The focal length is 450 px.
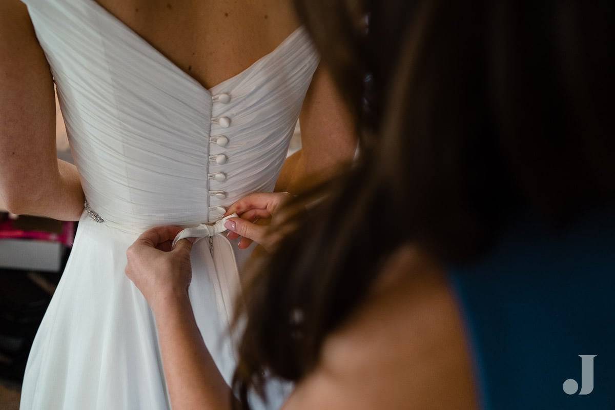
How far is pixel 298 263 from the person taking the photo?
1.17ft

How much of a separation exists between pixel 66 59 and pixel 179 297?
0.37m

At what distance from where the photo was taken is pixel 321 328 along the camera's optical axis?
13.2 inches

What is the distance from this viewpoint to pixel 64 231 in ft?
5.66

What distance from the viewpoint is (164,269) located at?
0.69 meters

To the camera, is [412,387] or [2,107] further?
[2,107]

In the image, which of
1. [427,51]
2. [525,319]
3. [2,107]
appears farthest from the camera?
[2,107]

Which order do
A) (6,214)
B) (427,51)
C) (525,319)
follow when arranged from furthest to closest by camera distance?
(6,214), (525,319), (427,51)

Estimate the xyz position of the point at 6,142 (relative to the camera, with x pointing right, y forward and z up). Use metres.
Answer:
(-0.46, 0.68, 0.09)

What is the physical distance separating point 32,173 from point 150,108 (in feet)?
0.79

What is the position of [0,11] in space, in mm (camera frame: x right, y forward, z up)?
(-401, 581, 253)

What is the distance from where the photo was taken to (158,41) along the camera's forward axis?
63 centimetres

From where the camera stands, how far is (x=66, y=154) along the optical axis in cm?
172

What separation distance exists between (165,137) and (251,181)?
0.19 metres

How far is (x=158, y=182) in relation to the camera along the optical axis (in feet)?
2.51

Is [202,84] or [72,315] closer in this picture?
[202,84]

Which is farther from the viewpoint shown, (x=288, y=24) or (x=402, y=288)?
(x=288, y=24)

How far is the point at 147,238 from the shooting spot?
0.77 metres

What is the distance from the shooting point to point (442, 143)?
279 mm

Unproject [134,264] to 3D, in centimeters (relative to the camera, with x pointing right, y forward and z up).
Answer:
(-28, 71, -9)

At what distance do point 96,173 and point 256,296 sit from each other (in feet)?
1.66

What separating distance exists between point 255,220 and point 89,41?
410 millimetres

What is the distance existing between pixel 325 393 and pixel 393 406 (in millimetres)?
52
